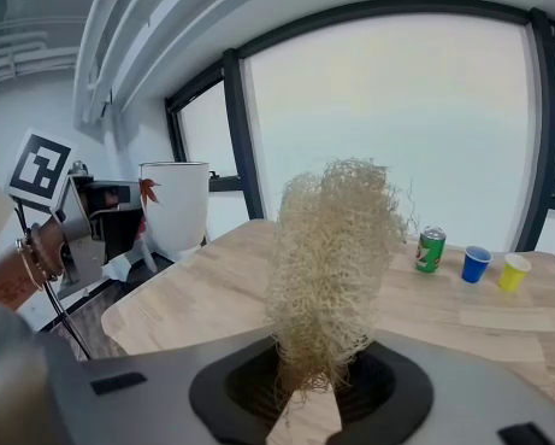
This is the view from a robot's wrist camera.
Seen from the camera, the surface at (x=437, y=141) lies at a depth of 600 mm.
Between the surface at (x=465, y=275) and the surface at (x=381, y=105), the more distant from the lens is the surface at (x=381, y=105).
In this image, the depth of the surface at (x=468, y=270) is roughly 280 mm.
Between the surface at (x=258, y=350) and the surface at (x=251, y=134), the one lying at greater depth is the surface at (x=251, y=134).
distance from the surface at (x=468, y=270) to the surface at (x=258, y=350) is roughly 511 mm
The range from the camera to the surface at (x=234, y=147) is 1199 mm.
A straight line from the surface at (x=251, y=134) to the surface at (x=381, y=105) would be 824 mm long.
